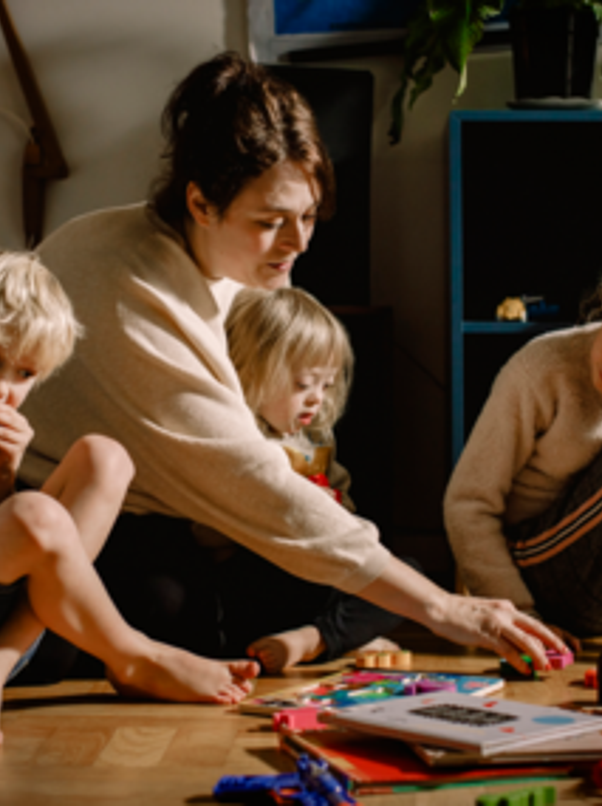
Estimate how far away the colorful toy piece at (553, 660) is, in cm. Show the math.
Edges: (500, 673), (573, 658)
Physical span ≈ 9.6 cm
Span in pixels = sqrt((573 - 500)^2 + (673 - 658)^2) = 75 px
Focal length ≈ 1070 px
Depth = focal length * physical span / span in pixels = 1070 * 9.6 / 75 = 137.0 cm
